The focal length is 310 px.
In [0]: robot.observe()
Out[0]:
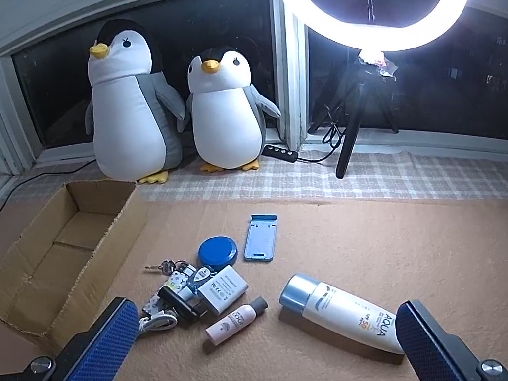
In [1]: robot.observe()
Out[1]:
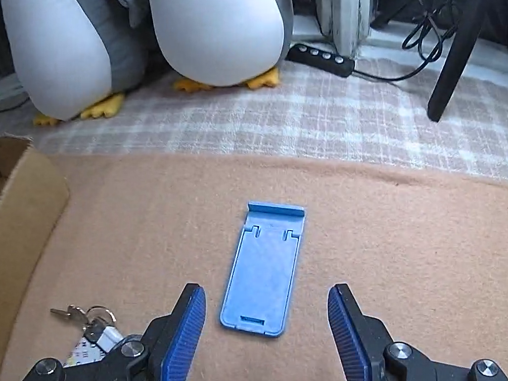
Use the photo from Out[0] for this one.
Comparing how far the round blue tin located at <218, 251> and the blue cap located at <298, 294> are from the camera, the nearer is the blue cap.
